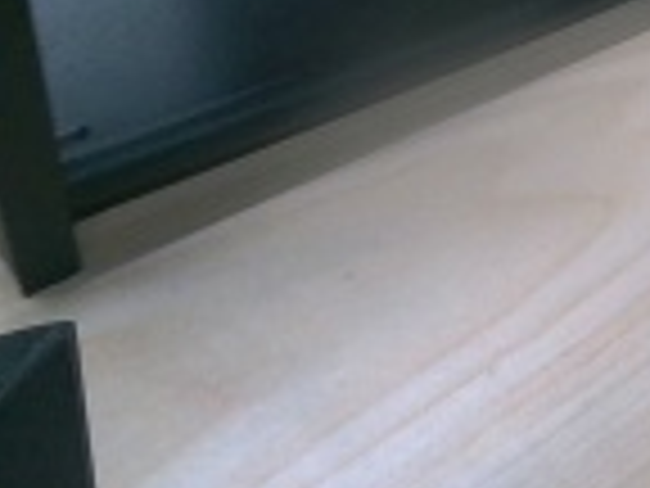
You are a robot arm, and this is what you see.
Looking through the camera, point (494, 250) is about 172 millimeters away.
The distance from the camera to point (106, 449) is 143 millimeters.
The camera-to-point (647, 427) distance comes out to 151 millimeters.
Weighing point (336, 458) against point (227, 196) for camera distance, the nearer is point (336, 458).
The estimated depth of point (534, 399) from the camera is 153 millimeters.
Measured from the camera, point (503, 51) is 205 millimeters away.
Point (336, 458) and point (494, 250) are 50 millimeters apart.
